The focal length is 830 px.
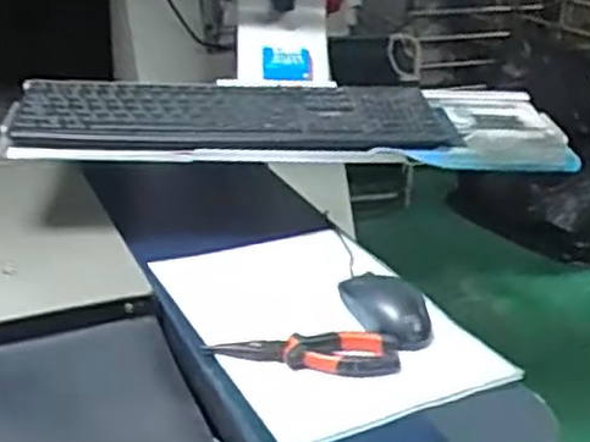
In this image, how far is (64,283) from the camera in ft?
2.45

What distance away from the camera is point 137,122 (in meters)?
0.86

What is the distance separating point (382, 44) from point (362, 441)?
2409mm

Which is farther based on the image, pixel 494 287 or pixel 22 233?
pixel 494 287

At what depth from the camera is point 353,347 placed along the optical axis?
67.7 centimetres

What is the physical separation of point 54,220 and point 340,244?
0.31 meters

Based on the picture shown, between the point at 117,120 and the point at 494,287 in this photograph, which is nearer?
the point at 117,120

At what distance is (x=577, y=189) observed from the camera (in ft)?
8.73

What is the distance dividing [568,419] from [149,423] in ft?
4.54

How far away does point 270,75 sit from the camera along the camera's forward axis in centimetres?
99.6

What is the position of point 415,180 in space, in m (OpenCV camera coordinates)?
(0.425, -0.144, 2.909)

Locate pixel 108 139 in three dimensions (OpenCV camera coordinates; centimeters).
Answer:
(-18.5, -8.1, 82.7)

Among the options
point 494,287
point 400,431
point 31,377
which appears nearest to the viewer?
point 400,431

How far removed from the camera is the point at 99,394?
685mm

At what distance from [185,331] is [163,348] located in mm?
38

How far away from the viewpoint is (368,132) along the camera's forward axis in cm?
86.3

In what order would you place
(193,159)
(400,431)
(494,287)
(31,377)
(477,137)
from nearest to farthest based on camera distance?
(400,431)
(31,377)
(193,159)
(477,137)
(494,287)

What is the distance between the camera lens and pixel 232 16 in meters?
1.09

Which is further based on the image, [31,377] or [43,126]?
[43,126]

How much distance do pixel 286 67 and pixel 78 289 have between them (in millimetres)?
403

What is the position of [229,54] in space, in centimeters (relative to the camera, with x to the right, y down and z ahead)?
(-9.3, -23.6, 117.9)

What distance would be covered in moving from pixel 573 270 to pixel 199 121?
6.826 feet

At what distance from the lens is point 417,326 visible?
703 mm
